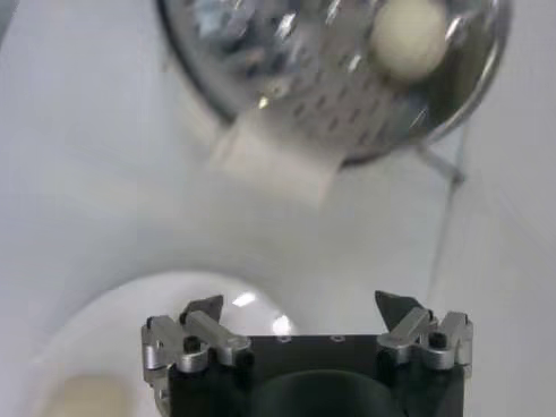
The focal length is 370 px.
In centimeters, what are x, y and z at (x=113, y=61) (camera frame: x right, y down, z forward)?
(-18.5, -16.5, 42.3)

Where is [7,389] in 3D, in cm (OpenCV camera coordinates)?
(-27.3, 18.2, 37.4)

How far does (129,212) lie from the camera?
16.49 inches

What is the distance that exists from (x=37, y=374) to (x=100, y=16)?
0.387 m

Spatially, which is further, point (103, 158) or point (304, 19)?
point (103, 158)

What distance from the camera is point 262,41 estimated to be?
0.319m

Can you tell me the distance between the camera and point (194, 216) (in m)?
0.440

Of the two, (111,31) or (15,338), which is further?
(111,31)

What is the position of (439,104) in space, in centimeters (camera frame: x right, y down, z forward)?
(14.7, -9.4, 33.7)

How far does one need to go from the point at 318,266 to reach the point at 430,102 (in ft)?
0.787

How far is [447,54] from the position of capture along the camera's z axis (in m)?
0.352

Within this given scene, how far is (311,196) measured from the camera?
283 mm

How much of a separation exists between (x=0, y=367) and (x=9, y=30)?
0.348 m

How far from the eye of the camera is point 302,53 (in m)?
0.330

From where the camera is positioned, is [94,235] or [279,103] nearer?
[279,103]

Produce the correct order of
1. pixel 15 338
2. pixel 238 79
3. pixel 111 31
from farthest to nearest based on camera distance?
pixel 111 31 > pixel 15 338 > pixel 238 79

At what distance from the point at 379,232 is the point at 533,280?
0.963ft

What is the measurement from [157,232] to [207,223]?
57mm

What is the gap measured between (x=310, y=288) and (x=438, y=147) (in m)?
0.287

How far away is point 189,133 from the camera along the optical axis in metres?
0.443

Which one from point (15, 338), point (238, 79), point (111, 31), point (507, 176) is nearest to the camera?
point (238, 79)

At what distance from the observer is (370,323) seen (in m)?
0.504

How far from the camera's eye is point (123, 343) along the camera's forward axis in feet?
1.324
